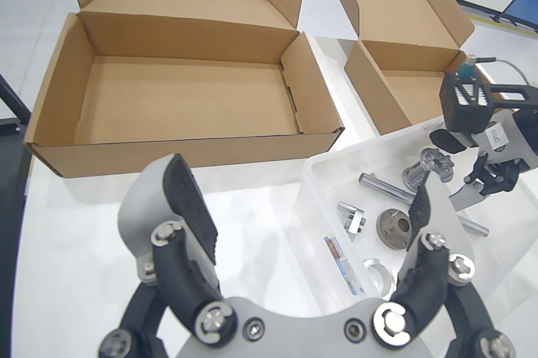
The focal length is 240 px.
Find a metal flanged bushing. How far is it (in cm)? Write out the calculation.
Pixel: (393, 222)
Edge pixels: (394, 208), (394, 249)
Apparent span = 249 - 208 = 41 px
True span ≈ 5.3 cm
Distance from the camera = focal length × true span / apparent span = 240 × 5.3 / 41 = 31.0 cm
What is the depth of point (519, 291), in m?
0.33
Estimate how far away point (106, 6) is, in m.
0.34
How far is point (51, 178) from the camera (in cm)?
25.7
